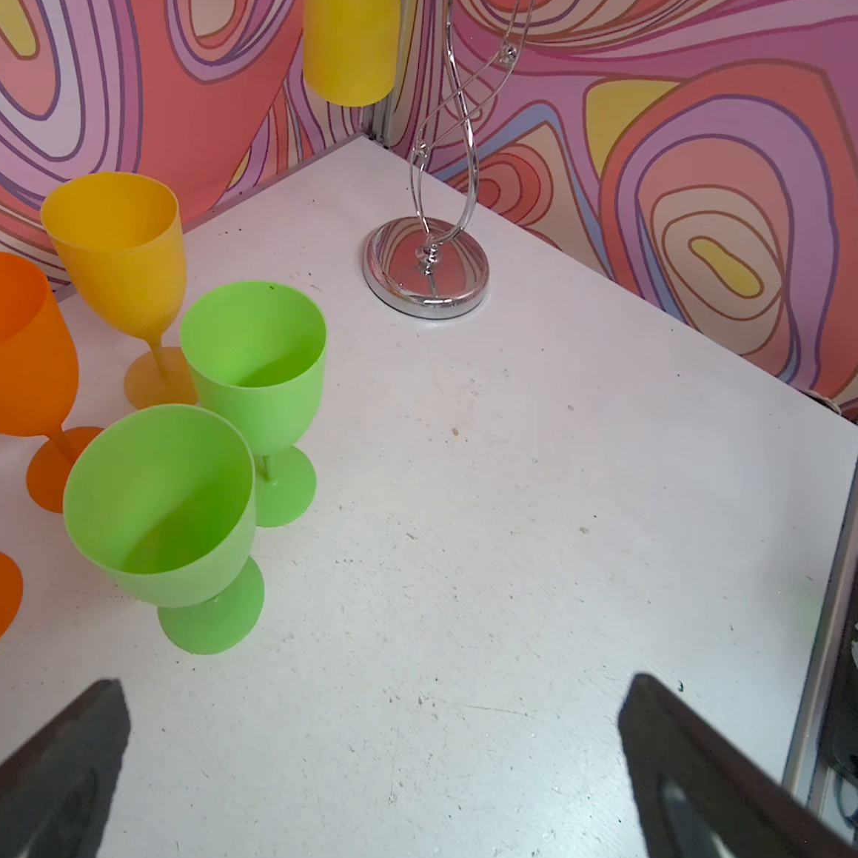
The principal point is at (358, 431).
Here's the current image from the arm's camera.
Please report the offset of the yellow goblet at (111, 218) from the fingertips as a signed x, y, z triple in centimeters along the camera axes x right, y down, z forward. [-18.3, -19.3, 26.6]
